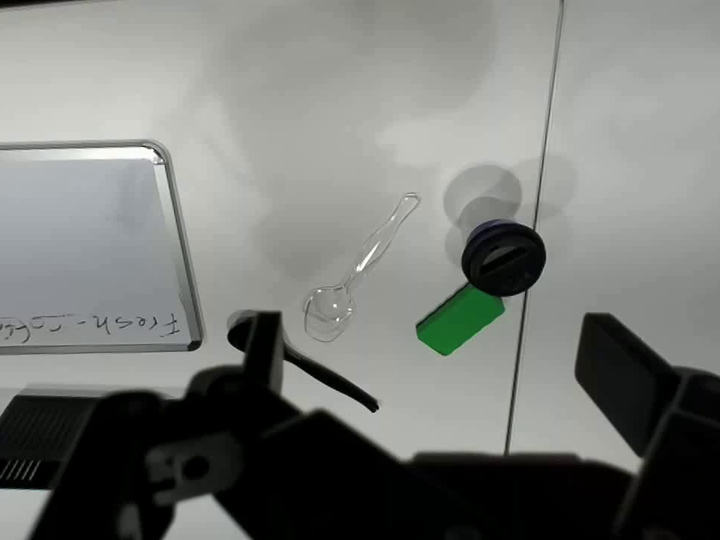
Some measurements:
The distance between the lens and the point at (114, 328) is 68.1 cm.
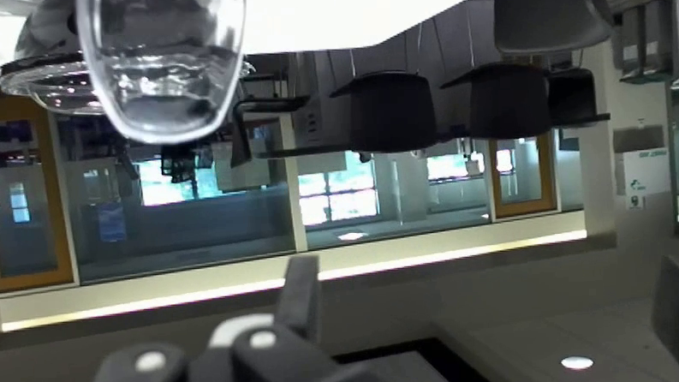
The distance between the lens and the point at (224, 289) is 536.4 cm.
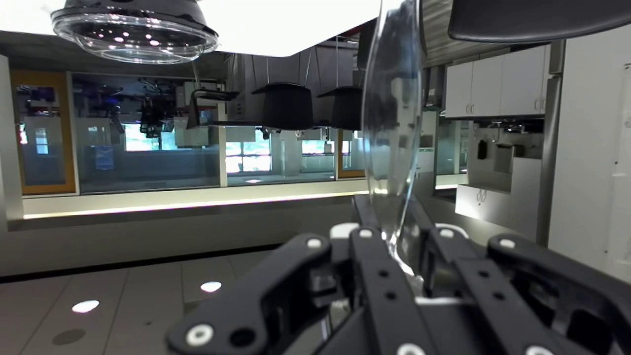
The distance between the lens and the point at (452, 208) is 539.8 cm.
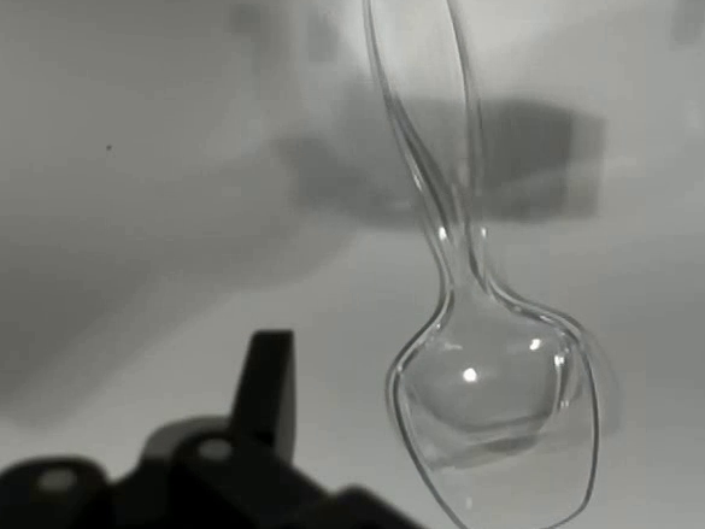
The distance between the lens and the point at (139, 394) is 25.8 cm.
